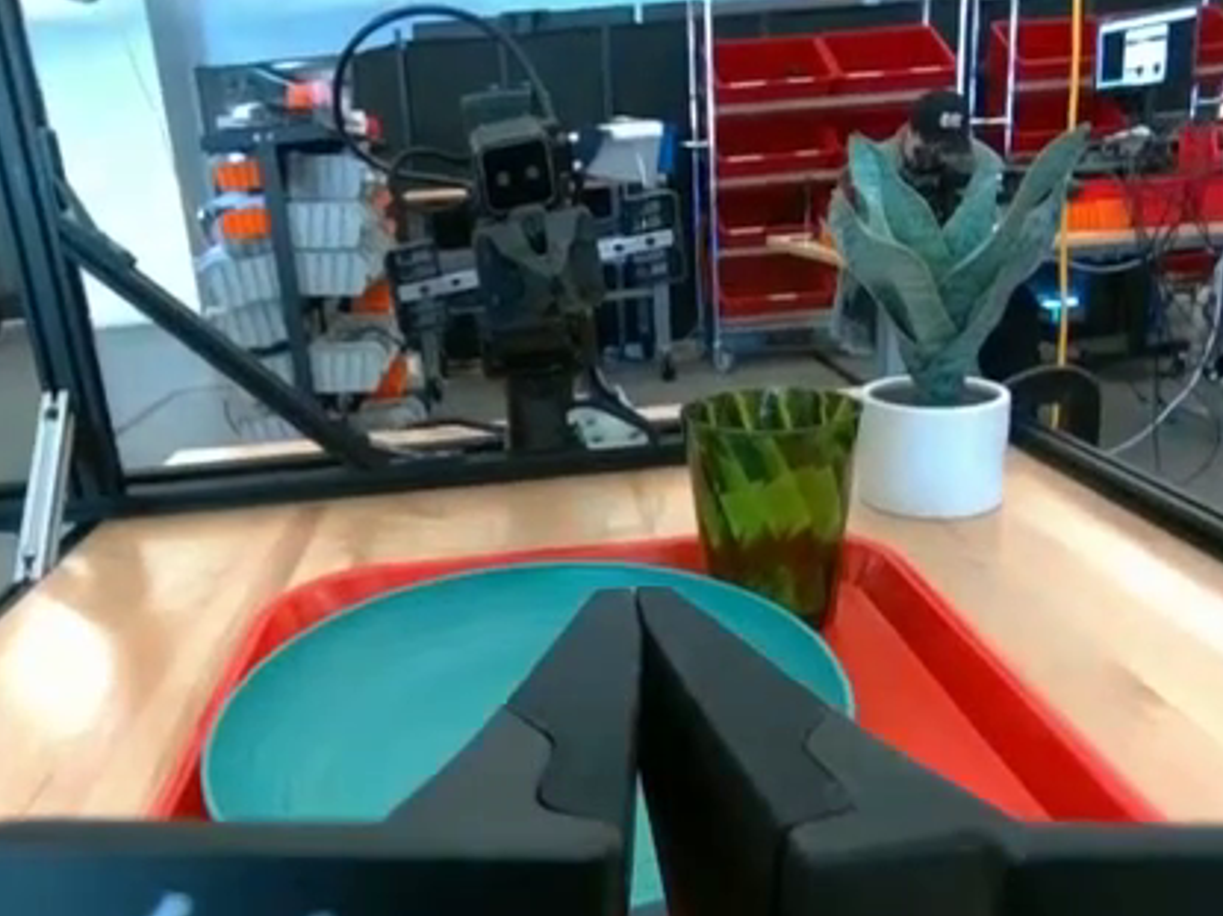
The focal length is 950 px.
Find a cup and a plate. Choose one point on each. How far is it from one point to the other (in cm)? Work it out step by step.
Cup: pixel (770, 455), depth ≈ 46.5 cm
Plate: pixel (375, 693), depth ≈ 42.4 cm
Offset in the image plane ≈ 21.5 cm
Depth offset = 46.5 − 42.4 = 4.1 cm
Straight-line distance = √(offset in the image plane² + depth offset²) = √(21.5² + 4.1²) = 21.9 cm
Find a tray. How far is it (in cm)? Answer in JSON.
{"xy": [947, 705], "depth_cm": 42.0}
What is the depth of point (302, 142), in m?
2.537
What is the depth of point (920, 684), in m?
0.437
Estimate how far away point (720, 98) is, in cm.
369.9
